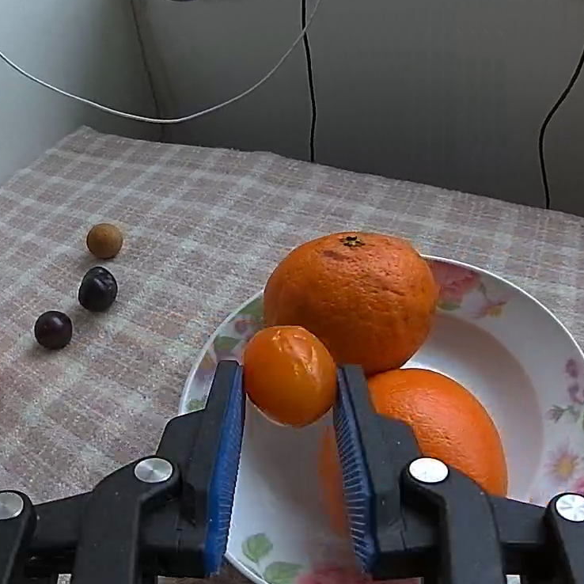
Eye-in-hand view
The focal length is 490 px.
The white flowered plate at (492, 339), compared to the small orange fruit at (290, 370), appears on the right side in the image.
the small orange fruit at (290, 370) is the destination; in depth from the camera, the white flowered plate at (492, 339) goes closer
